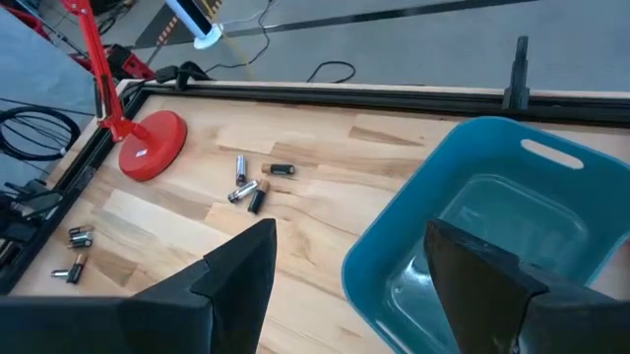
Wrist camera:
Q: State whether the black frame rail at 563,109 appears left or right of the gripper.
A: Right
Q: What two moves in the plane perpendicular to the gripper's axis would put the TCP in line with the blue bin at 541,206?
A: 20 cm right / 7 cm down
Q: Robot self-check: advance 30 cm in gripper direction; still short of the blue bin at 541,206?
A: Nope
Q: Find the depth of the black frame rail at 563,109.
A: 32 cm
